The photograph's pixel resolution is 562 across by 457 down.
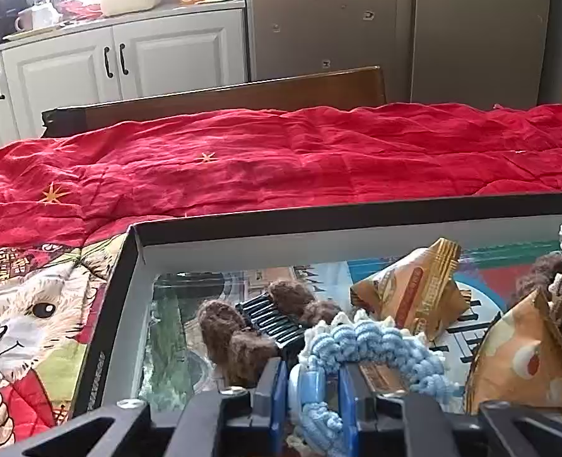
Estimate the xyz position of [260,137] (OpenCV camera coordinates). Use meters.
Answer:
(-0.019, -0.081, 0.415)

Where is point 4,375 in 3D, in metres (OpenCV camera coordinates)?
(-0.143, 0.072, 0.201)

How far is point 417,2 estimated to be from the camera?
3.816 feet

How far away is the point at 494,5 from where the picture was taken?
3.834 feet

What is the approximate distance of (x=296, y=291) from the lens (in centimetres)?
19.3

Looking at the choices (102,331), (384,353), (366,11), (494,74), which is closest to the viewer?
(384,353)

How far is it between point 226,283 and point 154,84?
148.6cm

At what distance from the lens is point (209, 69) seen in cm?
155.7

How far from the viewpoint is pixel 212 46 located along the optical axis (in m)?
1.518

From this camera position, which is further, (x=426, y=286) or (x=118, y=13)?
(x=118, y=13)

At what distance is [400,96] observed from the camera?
1308 mm

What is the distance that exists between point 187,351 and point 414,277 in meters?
0.108

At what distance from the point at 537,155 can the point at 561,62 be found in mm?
1179

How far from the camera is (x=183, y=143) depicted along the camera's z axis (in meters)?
0.416

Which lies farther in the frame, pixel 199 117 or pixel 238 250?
pixel 199 117

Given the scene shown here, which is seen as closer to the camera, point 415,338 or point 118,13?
point 415,338

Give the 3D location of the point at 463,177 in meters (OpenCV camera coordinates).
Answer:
(0.144, -0.042, 0.353)

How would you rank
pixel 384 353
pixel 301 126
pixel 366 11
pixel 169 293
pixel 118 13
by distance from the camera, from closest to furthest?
pixel 384 353 → pixel 169 293 → pixel 301 126 → pixel 366 11 → pixel 118 13

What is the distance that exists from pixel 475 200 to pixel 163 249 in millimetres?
177

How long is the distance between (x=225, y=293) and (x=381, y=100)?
1.419ft

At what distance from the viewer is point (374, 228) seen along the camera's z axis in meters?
0.254

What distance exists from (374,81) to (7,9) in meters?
1.620

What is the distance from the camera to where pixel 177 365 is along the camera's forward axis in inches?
7.95
